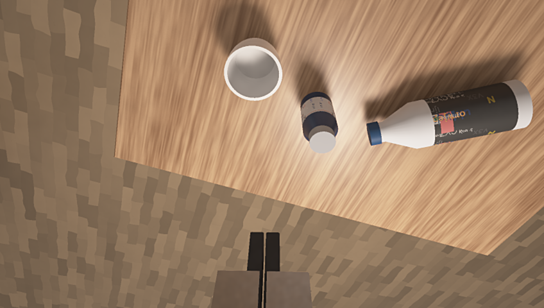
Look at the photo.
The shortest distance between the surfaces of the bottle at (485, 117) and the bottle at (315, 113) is 0.044 m.
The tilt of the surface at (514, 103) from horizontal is 38 degrees.
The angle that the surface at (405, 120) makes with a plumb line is 33 degrees.
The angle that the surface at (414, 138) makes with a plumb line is 64 degrees.
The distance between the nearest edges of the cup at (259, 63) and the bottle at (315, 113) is 0.049 m.
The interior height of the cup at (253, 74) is 0.042 m.
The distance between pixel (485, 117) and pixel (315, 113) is 0.196 m.
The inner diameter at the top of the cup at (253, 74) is 0.058 m.
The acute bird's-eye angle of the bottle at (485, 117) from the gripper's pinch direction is 16 degrees.
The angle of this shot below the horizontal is 54 degrees.
